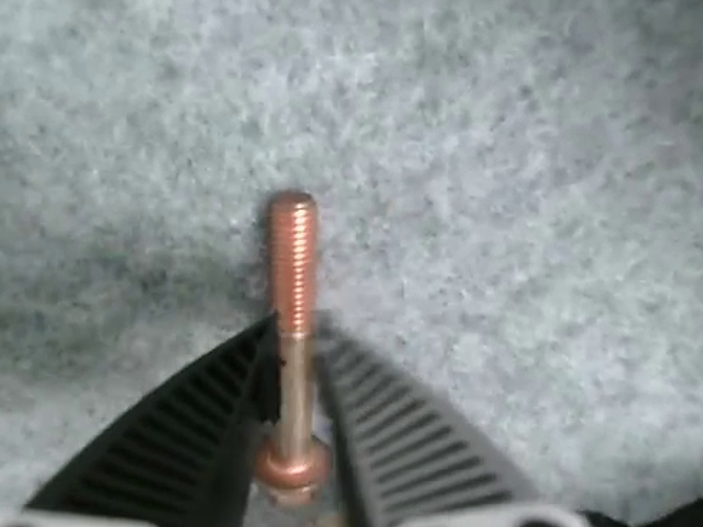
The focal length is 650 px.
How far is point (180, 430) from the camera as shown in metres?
0.10

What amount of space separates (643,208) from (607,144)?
1.7 centimetres

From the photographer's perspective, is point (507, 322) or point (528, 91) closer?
point (528, 91)

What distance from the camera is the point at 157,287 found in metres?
0.14

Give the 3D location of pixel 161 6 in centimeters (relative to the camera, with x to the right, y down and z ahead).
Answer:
(-3.4, -4.6, 11.2)

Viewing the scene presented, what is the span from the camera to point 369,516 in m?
0.08

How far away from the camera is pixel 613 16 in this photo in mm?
116

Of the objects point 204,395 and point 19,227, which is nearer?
point 204,395

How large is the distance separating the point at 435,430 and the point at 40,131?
9.2 cm

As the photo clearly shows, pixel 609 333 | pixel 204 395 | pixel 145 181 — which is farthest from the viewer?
pixel 609 333

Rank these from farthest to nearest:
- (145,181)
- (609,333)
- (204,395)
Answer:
1. (609,333)
2. (145,181)
3. (204,395)

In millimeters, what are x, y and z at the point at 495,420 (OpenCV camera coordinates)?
(35, 38, 160)

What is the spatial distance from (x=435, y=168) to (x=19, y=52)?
0.268ft

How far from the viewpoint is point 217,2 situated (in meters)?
0.11

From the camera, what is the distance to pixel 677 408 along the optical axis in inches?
6.28

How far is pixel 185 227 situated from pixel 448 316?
2.38 inches

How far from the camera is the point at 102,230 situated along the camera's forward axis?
0.438 feet

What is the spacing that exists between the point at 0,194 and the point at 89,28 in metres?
0.04

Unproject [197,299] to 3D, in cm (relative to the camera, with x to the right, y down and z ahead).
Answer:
(-3.4, 0.8, 14.2)

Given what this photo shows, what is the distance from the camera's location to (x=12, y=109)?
0.12m

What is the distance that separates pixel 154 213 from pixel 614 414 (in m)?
0.12

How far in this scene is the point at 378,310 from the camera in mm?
145
